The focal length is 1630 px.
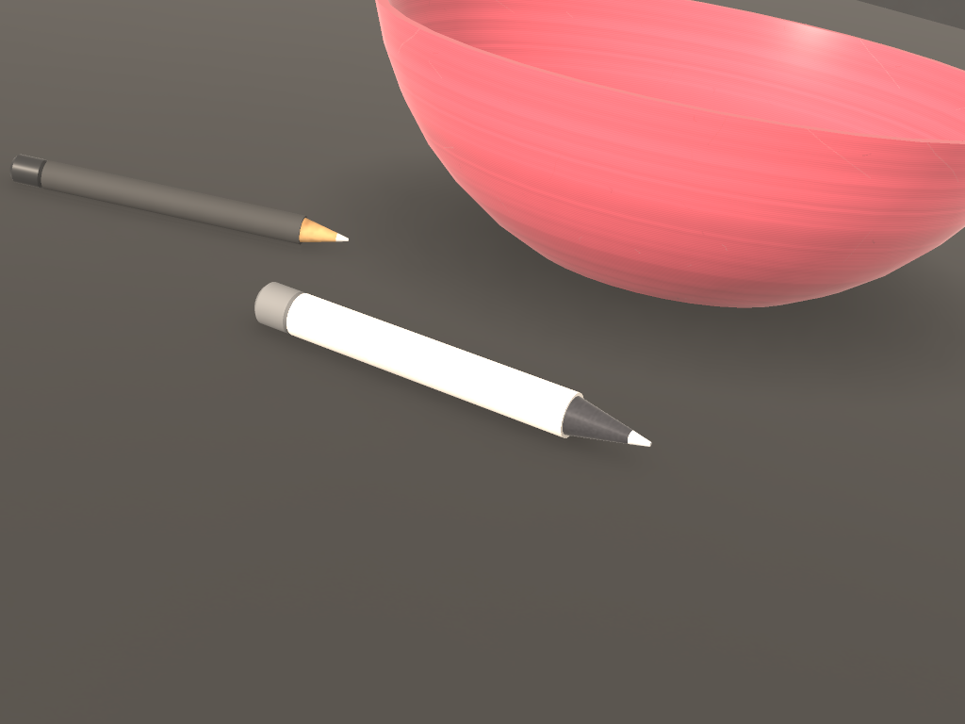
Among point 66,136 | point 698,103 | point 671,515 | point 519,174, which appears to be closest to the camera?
point 671,515

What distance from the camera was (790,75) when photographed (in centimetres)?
51.4

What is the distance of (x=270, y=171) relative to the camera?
0.47 metres

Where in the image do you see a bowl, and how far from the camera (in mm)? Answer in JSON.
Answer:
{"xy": [682, 164], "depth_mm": 363}

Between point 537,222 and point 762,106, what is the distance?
0.467ft

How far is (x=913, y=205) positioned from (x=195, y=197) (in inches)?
6.92

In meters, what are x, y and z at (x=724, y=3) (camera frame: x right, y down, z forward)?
(0.149, -0.221, 1.004)

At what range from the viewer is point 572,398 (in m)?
0.32

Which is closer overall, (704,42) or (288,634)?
(288,634)

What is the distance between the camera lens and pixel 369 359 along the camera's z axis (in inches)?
13.35

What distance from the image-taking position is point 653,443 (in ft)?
1.08

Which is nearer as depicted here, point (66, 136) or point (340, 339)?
point (340, 339)

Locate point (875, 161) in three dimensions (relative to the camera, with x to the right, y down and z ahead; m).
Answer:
(0.088, -0.045, 0.363)

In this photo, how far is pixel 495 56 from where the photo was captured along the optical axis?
372mm

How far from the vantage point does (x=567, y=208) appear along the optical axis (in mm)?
388

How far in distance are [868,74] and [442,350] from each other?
0.23 meters

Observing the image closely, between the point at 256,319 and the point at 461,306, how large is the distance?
0.06 m

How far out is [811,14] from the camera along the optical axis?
3.365ft
